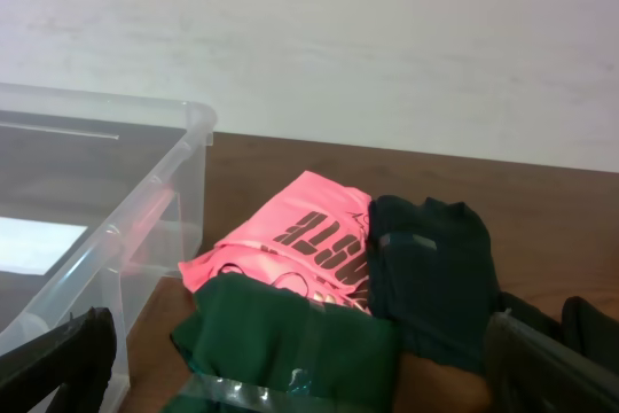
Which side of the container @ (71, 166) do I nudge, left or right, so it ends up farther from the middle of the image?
right
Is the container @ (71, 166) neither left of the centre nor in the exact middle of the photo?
no
